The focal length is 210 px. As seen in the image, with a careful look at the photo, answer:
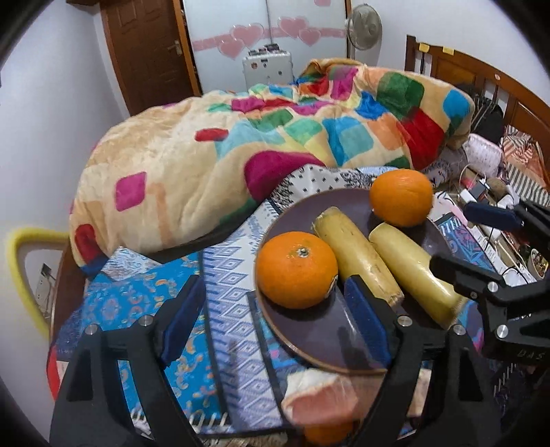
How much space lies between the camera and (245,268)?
0.675 feet

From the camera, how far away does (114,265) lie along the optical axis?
29.3 cm

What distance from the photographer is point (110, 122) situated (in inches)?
61.27

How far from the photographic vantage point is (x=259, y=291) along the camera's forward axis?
166mm

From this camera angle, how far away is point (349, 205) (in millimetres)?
229

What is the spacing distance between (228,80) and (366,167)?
5.588 ft

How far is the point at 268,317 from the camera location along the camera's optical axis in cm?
15.0

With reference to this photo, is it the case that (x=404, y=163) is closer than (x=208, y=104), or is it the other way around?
(x=404, y=163)

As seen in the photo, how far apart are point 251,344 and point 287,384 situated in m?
0.05

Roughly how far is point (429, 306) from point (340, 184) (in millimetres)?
226

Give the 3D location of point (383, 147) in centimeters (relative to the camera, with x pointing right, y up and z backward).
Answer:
(24.6, 16.9, -41.8)

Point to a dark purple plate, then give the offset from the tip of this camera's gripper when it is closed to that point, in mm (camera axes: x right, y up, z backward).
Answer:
(330, 337), offset (42, -55, -12)

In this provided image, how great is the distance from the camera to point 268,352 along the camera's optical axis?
14.8 centimetres

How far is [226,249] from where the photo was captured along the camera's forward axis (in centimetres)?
22.7

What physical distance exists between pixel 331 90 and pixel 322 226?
77.7 cm

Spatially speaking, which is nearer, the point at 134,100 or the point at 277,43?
the point at 277,43

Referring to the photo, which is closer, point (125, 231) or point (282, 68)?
point (125, 231)

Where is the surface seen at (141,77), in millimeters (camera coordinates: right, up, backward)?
(-1513, 1625, -1588)

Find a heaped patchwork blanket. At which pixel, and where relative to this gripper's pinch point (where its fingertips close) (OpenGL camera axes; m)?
(275, 138), offset (0.000, 0.218, -0.308)
